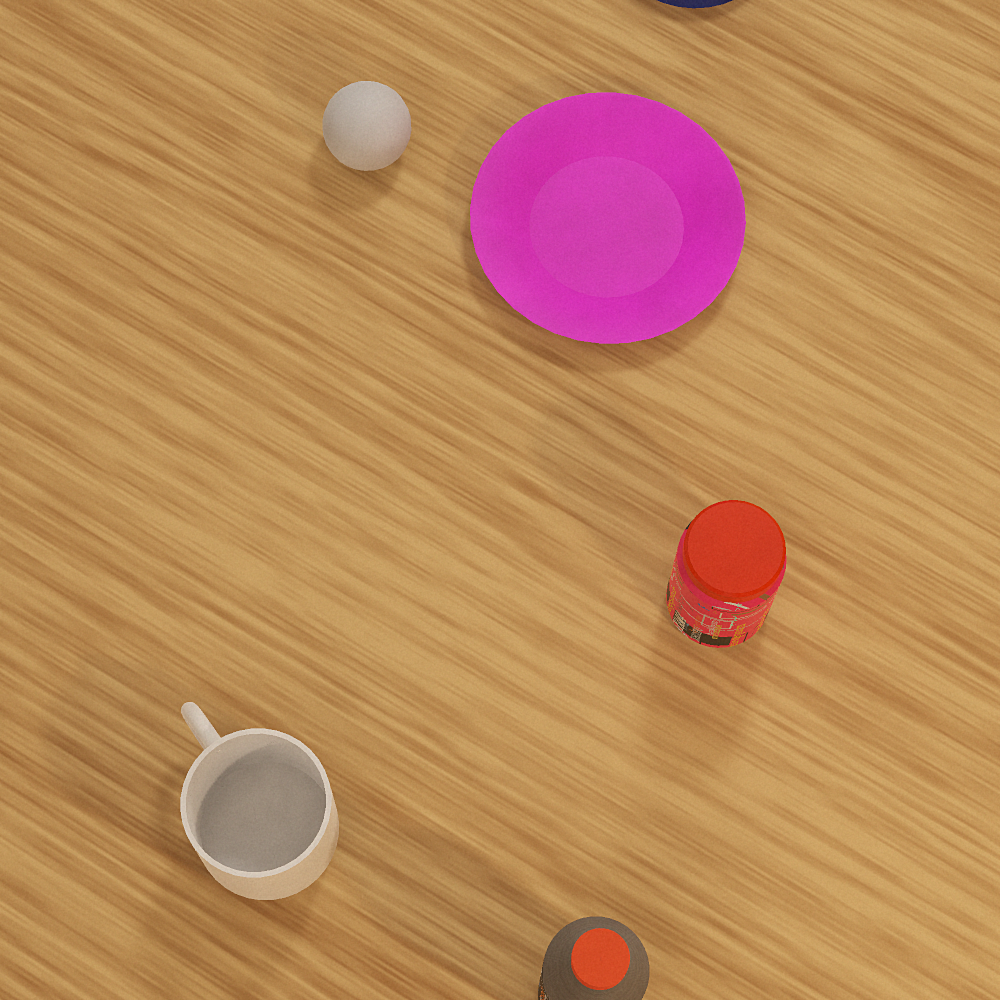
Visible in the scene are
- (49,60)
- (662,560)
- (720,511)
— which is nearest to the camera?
(720,511)

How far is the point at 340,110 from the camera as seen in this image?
4.950ft

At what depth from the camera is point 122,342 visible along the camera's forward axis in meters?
1.514

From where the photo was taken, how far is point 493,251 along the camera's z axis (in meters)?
1.519

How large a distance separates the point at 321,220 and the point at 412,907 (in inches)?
17.48

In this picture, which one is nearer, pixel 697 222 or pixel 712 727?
pixel 712 727

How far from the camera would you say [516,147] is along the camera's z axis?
154.2 centimetres

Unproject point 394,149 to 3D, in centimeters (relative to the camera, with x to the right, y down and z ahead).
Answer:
(-6.7, -22.1, 151.8)

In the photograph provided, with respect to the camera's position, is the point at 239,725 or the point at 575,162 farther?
the point at 575,162

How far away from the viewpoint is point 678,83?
157.6cm

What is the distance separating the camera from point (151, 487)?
1484mm

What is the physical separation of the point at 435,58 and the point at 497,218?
12.9 centimetres

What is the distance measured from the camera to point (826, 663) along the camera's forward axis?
1.453 metres

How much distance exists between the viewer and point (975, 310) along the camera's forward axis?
1.527 m

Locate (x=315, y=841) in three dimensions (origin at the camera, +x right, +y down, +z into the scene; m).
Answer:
(-0.102, 0.190, 1.336)

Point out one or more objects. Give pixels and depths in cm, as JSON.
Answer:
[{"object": "ball", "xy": [366, 125], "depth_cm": 150.4}, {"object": "plate", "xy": [607, 218], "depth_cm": 154.0}]

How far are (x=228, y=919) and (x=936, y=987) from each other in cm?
41.3

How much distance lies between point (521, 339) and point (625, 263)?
0.274ft
